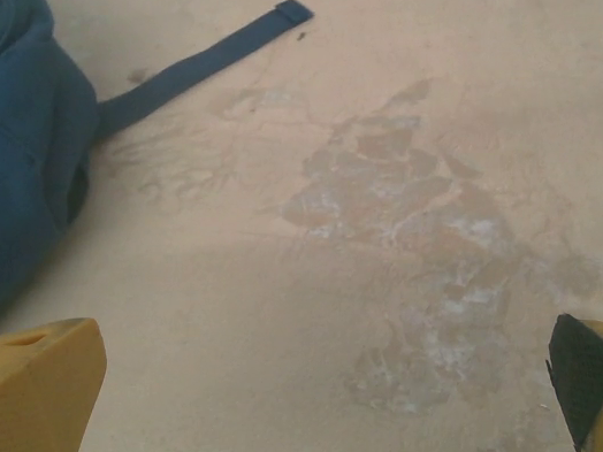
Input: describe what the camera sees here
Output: A blue fabric item with a strap trailing from it lies on a worn, patchy beige surface, with yellow gripper fingers at the bottom corners.
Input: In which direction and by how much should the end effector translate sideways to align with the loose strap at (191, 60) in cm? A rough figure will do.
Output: 9 cm to the left.
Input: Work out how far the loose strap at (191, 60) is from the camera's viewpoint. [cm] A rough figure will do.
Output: About 29 cm.
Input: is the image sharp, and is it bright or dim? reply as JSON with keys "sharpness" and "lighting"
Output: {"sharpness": "slightly soft", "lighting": "fairly even, a bit dull"}
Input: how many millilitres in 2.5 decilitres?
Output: 250 ml
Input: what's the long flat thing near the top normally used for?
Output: fastening or carrying something
